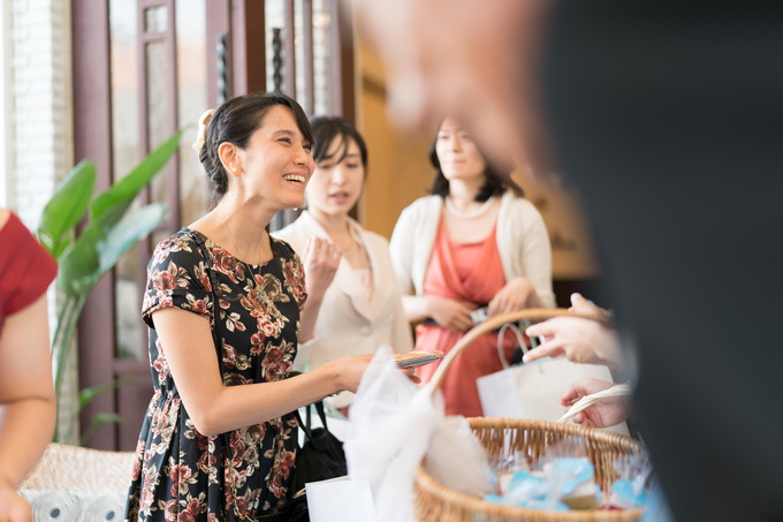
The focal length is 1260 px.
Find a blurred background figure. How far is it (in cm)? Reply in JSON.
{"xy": [469, 259], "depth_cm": 375.7}
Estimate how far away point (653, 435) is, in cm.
172.9
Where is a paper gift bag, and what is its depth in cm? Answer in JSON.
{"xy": [534, 386], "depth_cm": 305.0}
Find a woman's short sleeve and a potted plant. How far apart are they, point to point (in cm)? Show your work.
Woman's short sleeve: at (177, 279), depth ~ 252.5 cm
Potted plant: at (92, 247), depth ~ 421.4 cm
Difference across the image ~ 57.8 cm
Depth difference = 421.4 - 252.5 = 168.9 cm
Straight-line distance = sqrt(difference across the image**2 + depth difference**2) = sqrt(57.8**2 + 168.9**2) = 178.5 cm
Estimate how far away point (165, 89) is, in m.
4.592
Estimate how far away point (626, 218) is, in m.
1.715
